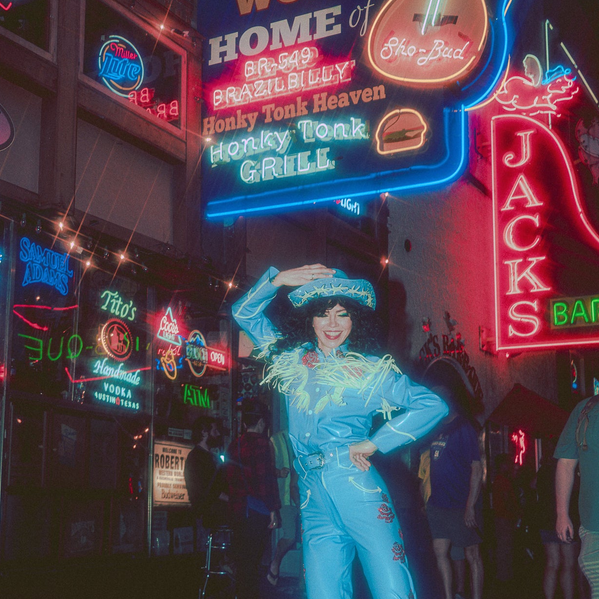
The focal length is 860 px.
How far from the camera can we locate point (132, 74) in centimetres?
880

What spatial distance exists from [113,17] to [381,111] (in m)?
2.94

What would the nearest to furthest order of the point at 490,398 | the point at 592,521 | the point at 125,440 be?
the point at 592,521
the point at 125,440
the point at 490,398

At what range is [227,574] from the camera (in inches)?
310

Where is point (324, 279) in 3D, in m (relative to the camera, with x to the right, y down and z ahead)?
(0.12, -0.10, 4.17)

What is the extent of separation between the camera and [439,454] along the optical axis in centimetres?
768

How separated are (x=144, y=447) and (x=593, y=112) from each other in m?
15.3

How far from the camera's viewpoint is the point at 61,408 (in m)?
7.33

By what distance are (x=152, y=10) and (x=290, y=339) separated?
19.5 ft

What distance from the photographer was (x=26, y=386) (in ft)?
22.8

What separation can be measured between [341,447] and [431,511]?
13.6ft

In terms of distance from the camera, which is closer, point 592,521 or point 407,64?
point 592,521

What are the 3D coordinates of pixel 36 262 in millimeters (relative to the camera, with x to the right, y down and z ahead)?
(-2195, -308, 7166)

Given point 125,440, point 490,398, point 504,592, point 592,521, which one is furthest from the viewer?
point 490,398

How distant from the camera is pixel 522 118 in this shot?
48.9 feet

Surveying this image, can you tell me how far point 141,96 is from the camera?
8.96 m

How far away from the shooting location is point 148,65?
9068 mm

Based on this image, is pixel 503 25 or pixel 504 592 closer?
pixel 503 25

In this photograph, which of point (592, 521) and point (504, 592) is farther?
point (504, 592)

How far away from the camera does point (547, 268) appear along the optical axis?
13490 millimetres

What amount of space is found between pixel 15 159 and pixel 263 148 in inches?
88.6

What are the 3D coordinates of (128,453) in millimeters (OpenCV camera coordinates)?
(-1616, 1460, 8149)

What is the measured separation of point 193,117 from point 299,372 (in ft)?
19.5
